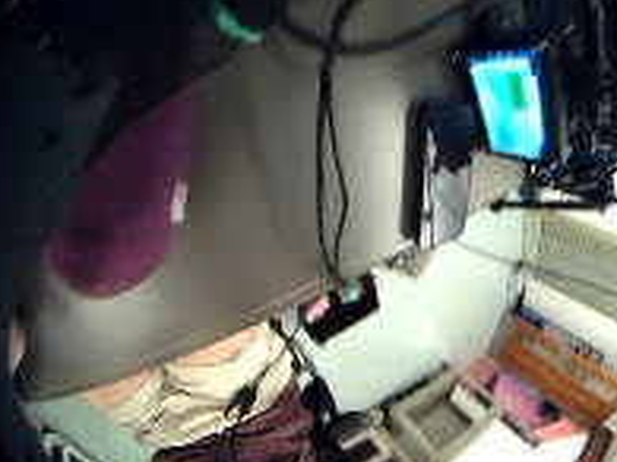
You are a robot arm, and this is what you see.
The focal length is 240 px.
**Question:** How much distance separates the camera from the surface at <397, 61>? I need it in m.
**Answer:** approx. 0.165 m

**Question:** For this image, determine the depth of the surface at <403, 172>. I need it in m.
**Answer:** approx. 0.211 m

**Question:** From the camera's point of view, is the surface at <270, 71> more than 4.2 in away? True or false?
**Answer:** true

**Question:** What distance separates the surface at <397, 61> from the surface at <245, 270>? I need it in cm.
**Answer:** approx. 21.3 cm

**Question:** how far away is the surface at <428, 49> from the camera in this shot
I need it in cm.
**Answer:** approx. 16.6 cm

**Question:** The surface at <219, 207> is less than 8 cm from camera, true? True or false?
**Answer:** false

